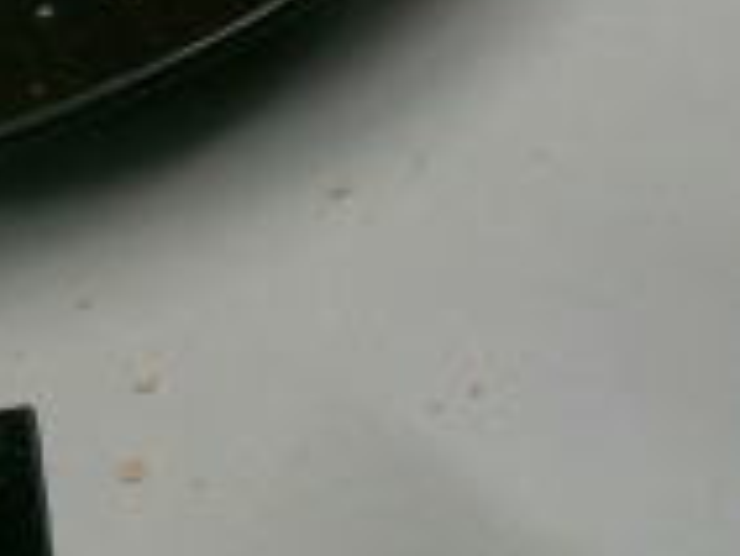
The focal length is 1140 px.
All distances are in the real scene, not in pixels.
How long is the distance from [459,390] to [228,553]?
0.112 ft

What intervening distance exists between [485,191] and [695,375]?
0.140ft

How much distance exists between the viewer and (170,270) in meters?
0.167

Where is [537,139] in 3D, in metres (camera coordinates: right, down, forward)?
(0.025, -0.020, 0.166)

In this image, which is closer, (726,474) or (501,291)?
(726,474)

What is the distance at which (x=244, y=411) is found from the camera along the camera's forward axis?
149 millimetres

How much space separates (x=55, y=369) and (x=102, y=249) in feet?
0.070

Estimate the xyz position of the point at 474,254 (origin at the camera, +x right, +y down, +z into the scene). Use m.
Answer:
(0.015, -0.003, 0.156)

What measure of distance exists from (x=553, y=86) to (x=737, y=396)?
0.060 m

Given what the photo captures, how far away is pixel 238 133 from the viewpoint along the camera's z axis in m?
0.182

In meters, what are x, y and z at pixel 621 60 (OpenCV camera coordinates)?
(0.038, -0.033, 0.172)

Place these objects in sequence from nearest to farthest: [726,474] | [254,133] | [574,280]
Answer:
[726,474] → [574,280] → [254,133]

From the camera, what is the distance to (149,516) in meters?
0.143

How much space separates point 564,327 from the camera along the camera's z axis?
14.5 centimetres

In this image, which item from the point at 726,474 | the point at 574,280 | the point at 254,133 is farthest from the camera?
the point at 254,133

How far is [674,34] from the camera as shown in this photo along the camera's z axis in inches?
6.81

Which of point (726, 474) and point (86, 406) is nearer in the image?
point (726, 474)

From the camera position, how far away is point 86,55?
17.1cm

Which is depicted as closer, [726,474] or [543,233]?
[726,474]

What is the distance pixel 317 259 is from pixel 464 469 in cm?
4.1

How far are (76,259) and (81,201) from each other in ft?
0.038

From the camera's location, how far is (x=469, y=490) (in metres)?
0.134

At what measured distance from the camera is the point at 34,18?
0.190 metres
